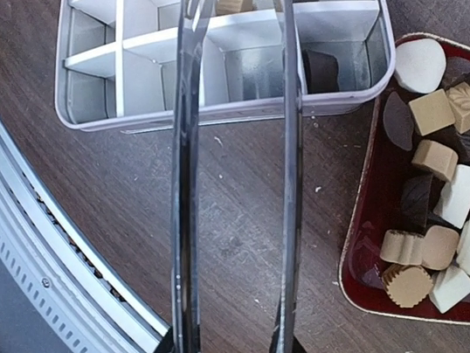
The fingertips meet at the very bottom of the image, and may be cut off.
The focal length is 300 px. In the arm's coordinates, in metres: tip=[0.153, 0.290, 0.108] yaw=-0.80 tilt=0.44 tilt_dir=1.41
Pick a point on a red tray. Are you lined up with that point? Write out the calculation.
Red tray: pixel (388, 168)
Where the gripper would land: (270, 253)
Error right in the image ≈ 0.073 m
Error up in the image ≈ 0.055 m
Image right, in the arm's axes = (cos(yaw), sin(yaw)) = (cos(-0.80), sin(-0.80)) = (0.697, -0.717)
Image up, in the arm's axes = (-sin(yaw), cos(yaw)) = (0.717, 0.697)
Move = error right * image right + error up * image up = 0.073 * (0.697, -0.717) + 0.055 * (0.717, 0.697) = (0.090, -0.014) m
Target = tip + move = (0.153, 0.290) + (0.090, -0.014) = (0.243, 0.276) m
Length of the move = sqrt(0.090^2 + (-0.014)^2) = 0.091 m
Lined up (within 0.02 m)? 0.091 >= 0.02, so no
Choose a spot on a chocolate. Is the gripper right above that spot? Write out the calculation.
Chocolate: pixel (397, 116)
Where the gripper would land: (270, 253)
Error right in the image ≈ 0.076 m
Error up in the image ≈ 0.084 m
Image right, in the arm's axes = (cos(yaw), sin(yaw)) = (cos(-0.80), sin(-0.80)) = (0.697, -0.717)
Image up, in the arm's axes = (-sin(yaw), cos(yaw)) = (0.717, 0.697)
Move = error right * image right + error up * image up = 0.076 * (0.697, -0.717) + 0.084 * (0.717, 0.697) = (0.113, 0.004) m
Target = tip + move = (0.153, 0.290) + (0.113, 0.004) = (0.266, 0.294) m
Length of the move = sqrt(0.113^2 + 0.004^2) = 0.113 m
Lined up (within 0.02 m)? 0.113 >= 0.02, so no
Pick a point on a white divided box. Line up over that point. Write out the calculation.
White divided box: pixel (120, 17)
Where the gripper would land: (270, 253)
Error right in the image ≈ -0.071 m
Error up in the image ≈ 0.143 m
Image right, in the arm's axes = (cos(yaw), sin(yaw)) = (cos(-0.80), sin(-0.80)) = (0.697, -0.717)
Image up, in the arm's axes = (-sin(yaw), cos(yaw)) = (0.717, 0.697)
Move = error right * image right + error up * image up = -0.071 * (0.697, -0.717) + 0.143 * (0.717, 0.697) = (0.053, 0.151) m
Target = tip + move = (0.153, 0.290) + (0.053, 0.151) = (0.206, 0.441) m
Length of the move = sqrt(0.053^2 + 0.151^2) = 0.160 m
Lined up to begin with (within 0.02 m)? 0.160 >= 0.02, so no
